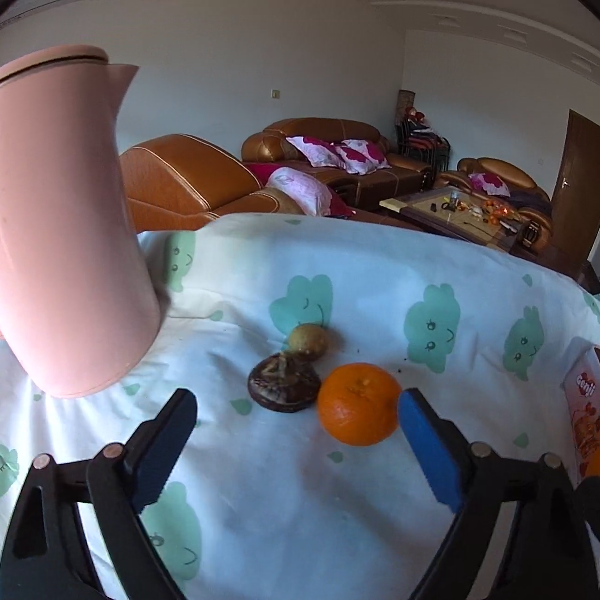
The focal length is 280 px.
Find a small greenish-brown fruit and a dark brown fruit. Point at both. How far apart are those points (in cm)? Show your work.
Small greenish-brown fruit: at (308, 340), depth: about 17.9 cm
Dark brown fruit: at (284, 381), depth: about 15.3 cm
Gap across the image: about 2.5 cm
Depth gap = 17.9 - 15.3 = 2.6 cm
Total distance = sqrt(gap across the image^2 + depth gap^2) = sqrt(2.5^2 + 2.6^2) = 3.6 cm
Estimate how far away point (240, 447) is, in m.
0.138
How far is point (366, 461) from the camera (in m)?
0.136
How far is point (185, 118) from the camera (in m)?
1.636
